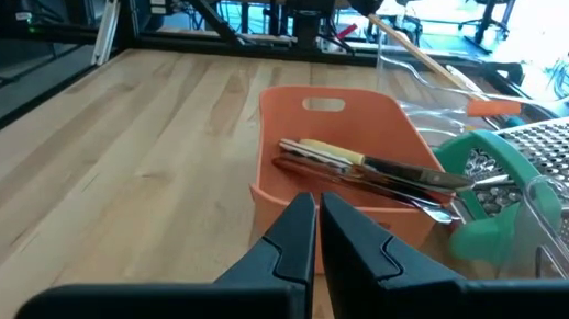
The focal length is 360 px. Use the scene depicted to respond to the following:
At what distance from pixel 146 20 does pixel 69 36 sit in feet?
0.531

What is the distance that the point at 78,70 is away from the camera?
1.997ft

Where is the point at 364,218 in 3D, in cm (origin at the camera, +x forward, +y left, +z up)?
(8.5, -1.9, -1.4)

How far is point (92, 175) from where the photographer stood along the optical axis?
14.42 inches

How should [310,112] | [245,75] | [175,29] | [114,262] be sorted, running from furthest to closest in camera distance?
[175,29] > [245,75] > [310,112] > [114,262]

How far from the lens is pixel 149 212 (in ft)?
1.070

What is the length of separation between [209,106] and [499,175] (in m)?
0.376

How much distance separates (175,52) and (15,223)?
1.657ft

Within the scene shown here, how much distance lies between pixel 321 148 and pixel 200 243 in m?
0.147

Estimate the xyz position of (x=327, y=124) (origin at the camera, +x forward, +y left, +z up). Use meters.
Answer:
(0.419, -0.051, 0.042)

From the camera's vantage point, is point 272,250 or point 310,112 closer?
point 272,250

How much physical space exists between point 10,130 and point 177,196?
251mm

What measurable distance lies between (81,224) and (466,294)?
1.101 ft

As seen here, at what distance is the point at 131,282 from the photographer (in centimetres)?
26.3

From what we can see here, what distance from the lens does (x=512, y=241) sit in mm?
254

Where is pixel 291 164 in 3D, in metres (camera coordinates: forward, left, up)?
(0.371, -0.008, -0.005)

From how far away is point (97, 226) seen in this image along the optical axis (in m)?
0.308

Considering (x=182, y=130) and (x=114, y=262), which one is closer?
(x=114, y=262)

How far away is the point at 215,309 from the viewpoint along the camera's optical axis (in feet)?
0.112

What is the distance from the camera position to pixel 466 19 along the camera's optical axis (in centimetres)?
356.9

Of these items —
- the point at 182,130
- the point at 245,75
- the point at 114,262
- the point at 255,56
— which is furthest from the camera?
the point at 255,56

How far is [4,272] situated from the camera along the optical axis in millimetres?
263

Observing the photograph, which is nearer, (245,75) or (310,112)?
(310,112)
